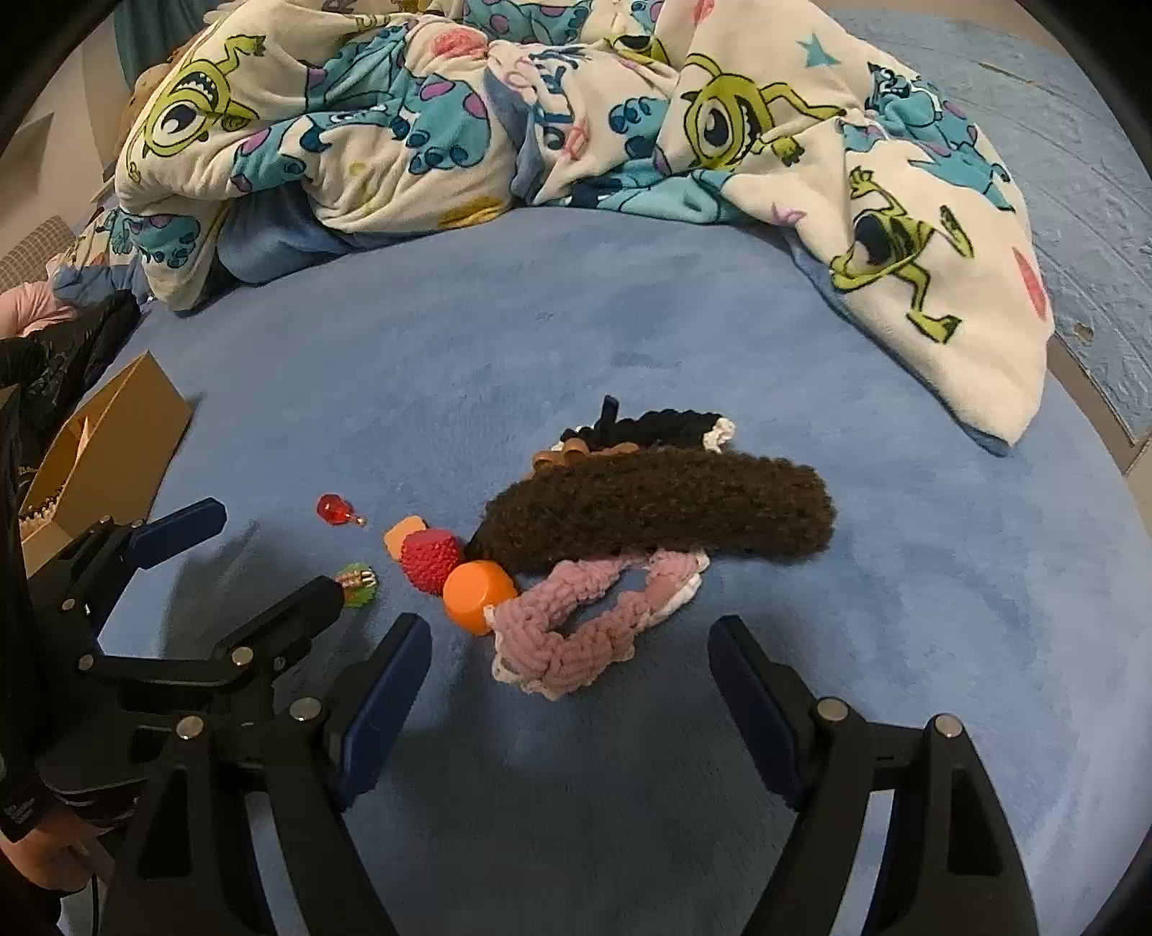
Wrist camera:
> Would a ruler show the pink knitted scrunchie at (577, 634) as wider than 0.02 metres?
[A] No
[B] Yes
[B]
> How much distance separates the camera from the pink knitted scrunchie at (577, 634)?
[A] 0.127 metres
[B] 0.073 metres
[A]
